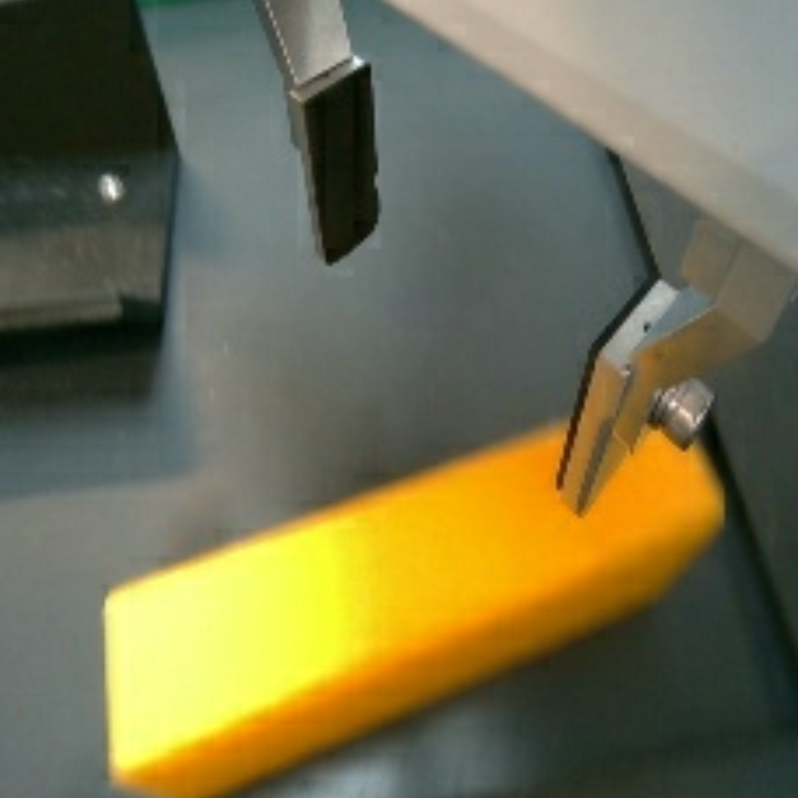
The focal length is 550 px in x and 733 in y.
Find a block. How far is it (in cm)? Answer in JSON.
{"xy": [232, 666], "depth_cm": 11.8}
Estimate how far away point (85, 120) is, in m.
0.23
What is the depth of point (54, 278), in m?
0.21
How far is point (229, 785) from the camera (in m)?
0.14
